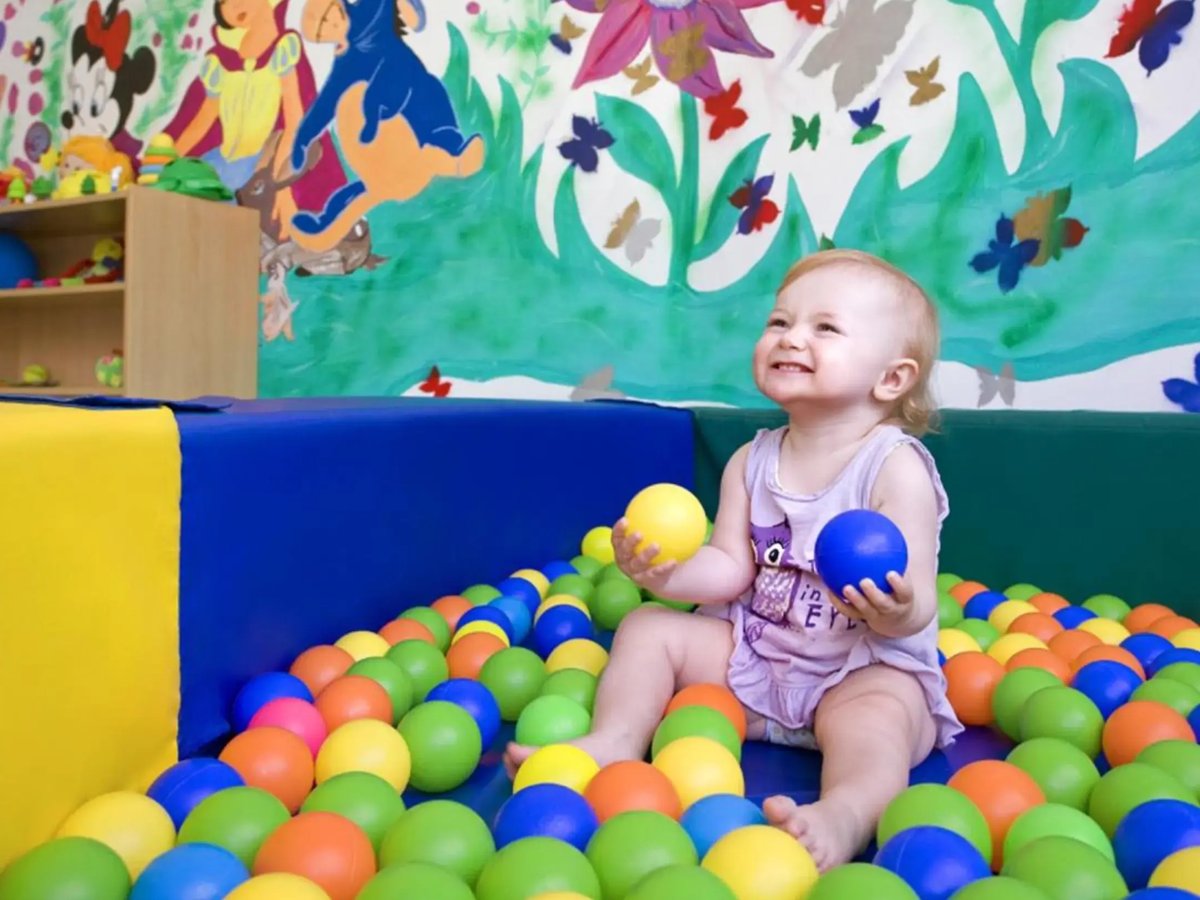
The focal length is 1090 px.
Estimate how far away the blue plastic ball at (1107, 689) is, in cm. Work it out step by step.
Opposite edges: (1087, 663), (1127, 701)
True size: about 6.3 cm
Size in pixels = sqrt((1127 - 1087)^2 + (701 - 663)^2) = 55 px
Distance from the camera = focal length * true size / size in pixels = 1090 * 6.3 / 55 = 124.9 cm
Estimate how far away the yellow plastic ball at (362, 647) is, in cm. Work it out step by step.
Opposite edges: (335, 646), (384, 638)
True size: about 6.0 cm
Size in pixels = sqrt((384 - 335)^2 + (646 - 638)^2) = 50 px
Distance from the camera = focal length * true size / size in pixels = 1090 * 6.0 / 50 = 130.8 cm
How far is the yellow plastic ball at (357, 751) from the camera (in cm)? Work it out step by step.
Opposite edges: (315, 762), (411, 762)
True size: about 9.1 cm
Size in pixels = 411 - 315 = 96 px
Distance from the camera = focal length * true size / size in pixels = 1090 * 9.1 / 96 = 103.3 cm
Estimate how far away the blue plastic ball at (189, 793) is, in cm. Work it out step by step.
Opposite edges: (162, 807), (227, 763)
True size: about 6.9 cm
Size in pixels = sqrt((227 - 162)^2 + (807 - 763)^2) = 78 px
Distance from the camera = focal length * true size / size in pixels = 1090 * 6.9 / 78 = 96.4 cm
